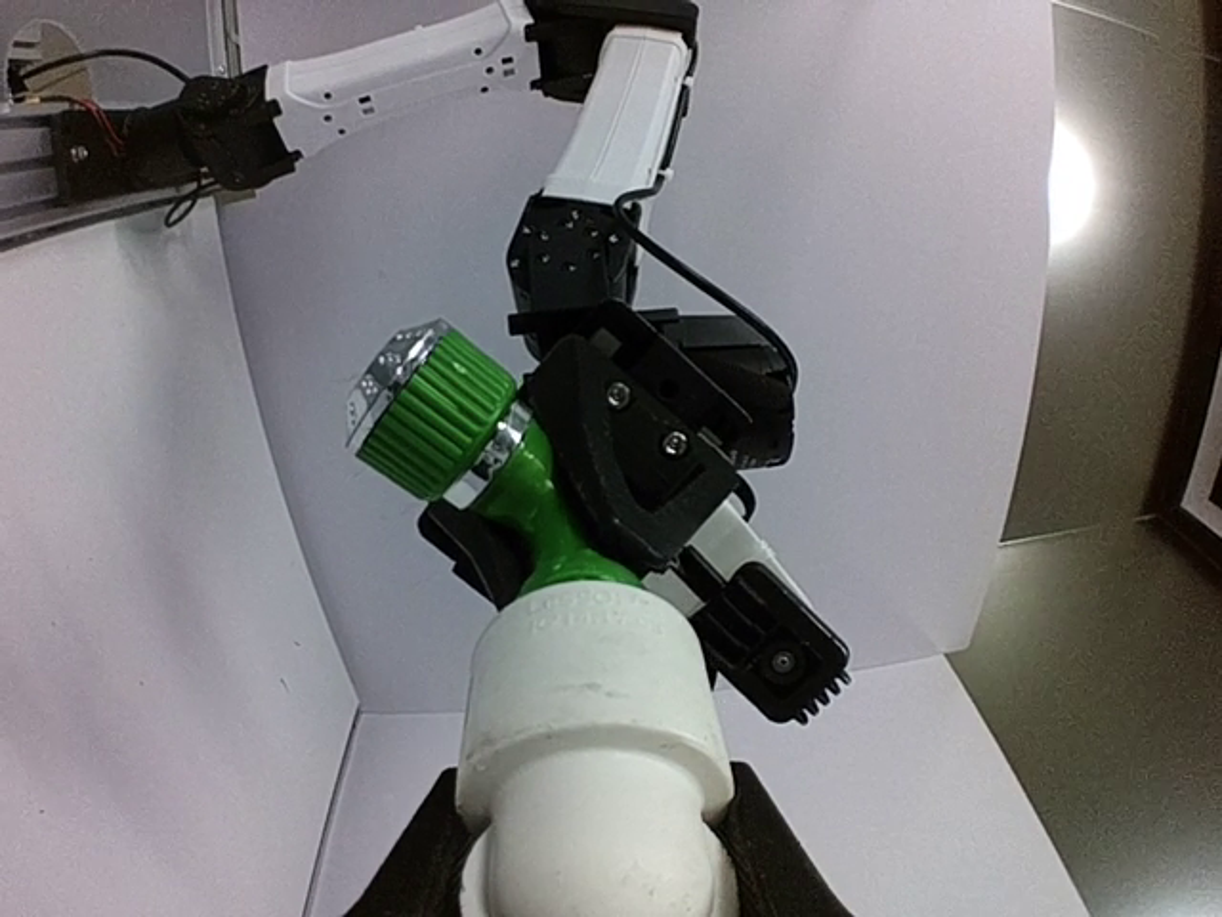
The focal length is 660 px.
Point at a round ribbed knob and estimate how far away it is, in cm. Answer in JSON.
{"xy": [430, 400], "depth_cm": 13.8}
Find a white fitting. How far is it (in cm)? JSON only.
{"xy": [596, 763], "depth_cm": 6.9}
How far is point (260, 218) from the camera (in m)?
0.607
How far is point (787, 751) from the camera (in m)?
0.813
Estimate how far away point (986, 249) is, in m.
0.661
